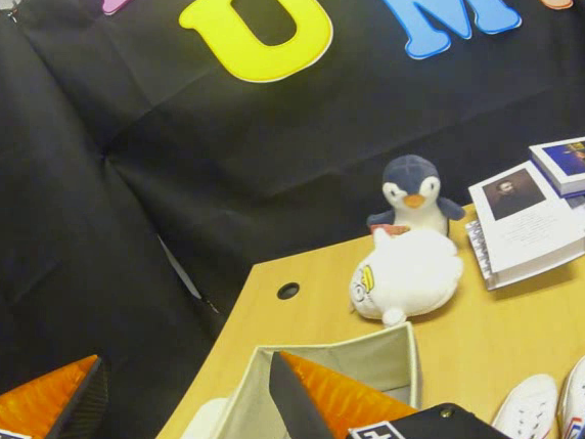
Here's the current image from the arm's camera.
depth of the spot at (x=390, y=238):
55.7 centimeters.
dist the spot at (x=390, y=238) to the spot at (x=294, y=397):
47.4 centimeters.
estimated depth of the spot at (x=294, y=397):
11.4 centimeters.
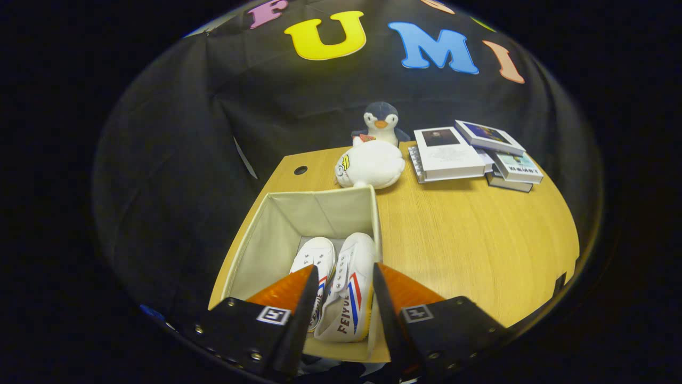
depth of the open beige fabric storage box at (x=277, y=230):
33.2 centimeters.
dist the open beige fabric storage box at (x=277, y=230) to the table at (x=469, y=239):
41.3 centimeters.
estimated depth of the penguin plush at (x=381, y=122):
45.4 centimeters.
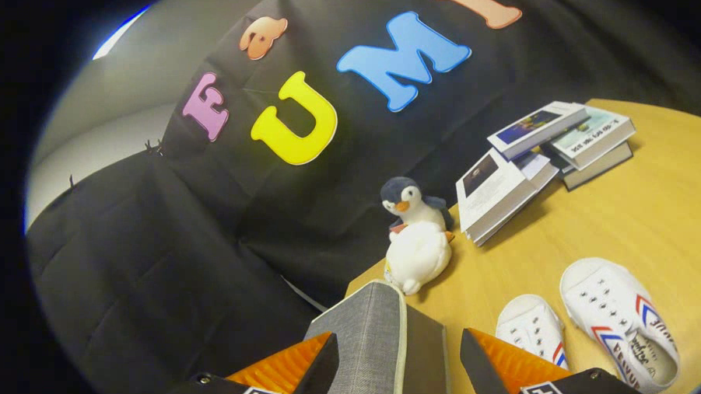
depth of the toy penguin at (x=416, y=237):
52.8 centimeters.
dist the toy penguin at (x=416, y=237) to the spot at (x=410, y=228):
3.7 centimeters.
estimated depth of the spot at (x=529, y=296):
23.2 centimeters.
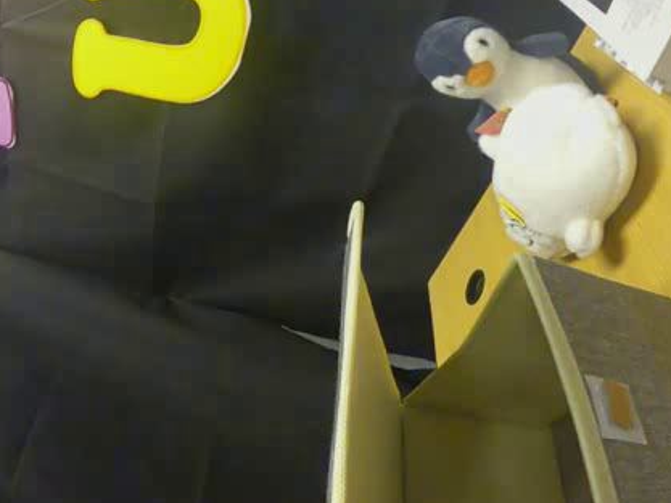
depth of the grey fabric storage box at (x=658, y=466):
18.4 centimeters.
dist the plush penguin at (x=546, y=137) to the spot at (x=107, y=175):
80.0 centimeters.
estimated depth of the plush penguin at (x=546, y=137):
45.1 centimeters.
